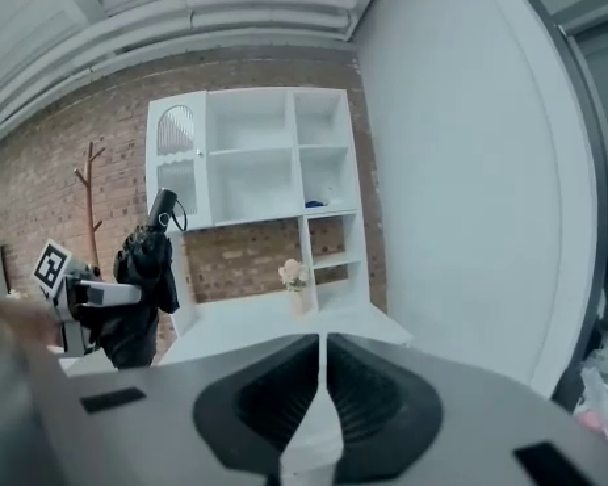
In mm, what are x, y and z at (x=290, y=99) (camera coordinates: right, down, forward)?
(-77, -706, 852)

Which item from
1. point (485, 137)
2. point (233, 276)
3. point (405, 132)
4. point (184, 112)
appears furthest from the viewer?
point (233, 276)

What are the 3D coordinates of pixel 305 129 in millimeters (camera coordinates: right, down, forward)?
(-1, -687, 1105)

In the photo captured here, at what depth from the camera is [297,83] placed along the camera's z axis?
113.8 cm

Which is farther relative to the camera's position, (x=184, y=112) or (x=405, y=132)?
(x=405, y=132)

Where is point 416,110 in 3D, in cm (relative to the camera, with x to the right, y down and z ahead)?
(57.0, -68.5, 81.2)

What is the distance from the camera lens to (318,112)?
106.9 cm

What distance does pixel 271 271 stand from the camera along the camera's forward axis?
1.222 m

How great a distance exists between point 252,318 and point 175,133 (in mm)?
985

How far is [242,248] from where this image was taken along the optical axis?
118.3 cm

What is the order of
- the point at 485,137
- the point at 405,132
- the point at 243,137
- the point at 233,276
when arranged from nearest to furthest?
the point at 485,137 → the point at 405,132 → the point at 243,137 → the point at 233,276

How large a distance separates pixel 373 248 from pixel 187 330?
4.076 feet

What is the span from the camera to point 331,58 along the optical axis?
1.153 meters

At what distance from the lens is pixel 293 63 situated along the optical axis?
3.663 feet

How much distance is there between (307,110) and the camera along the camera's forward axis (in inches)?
40.95

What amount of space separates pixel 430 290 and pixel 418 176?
2.054 feet

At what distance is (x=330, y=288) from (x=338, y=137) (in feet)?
2.942

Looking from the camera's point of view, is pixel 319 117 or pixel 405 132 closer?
pixel 405 132

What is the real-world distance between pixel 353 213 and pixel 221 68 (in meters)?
1.318

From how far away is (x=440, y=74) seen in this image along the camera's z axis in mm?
601

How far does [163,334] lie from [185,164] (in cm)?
110.8

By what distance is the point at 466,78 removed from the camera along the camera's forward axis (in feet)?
1.614

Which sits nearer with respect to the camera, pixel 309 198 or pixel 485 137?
pixel 485 137
